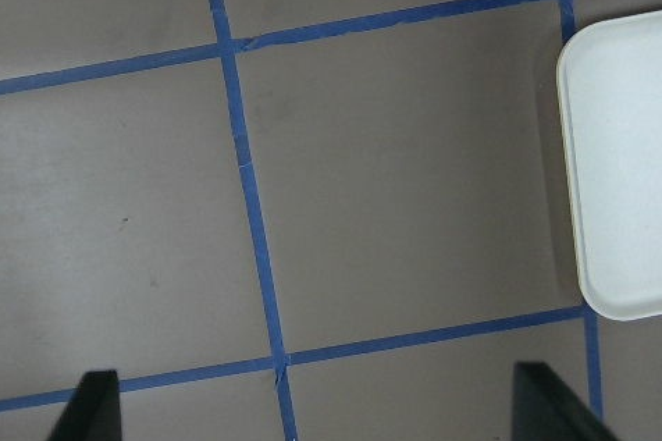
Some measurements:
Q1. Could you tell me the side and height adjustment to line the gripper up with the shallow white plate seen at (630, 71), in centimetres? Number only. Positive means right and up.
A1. 24.4, 7.8

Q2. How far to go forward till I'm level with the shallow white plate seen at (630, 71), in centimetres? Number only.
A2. 30.4

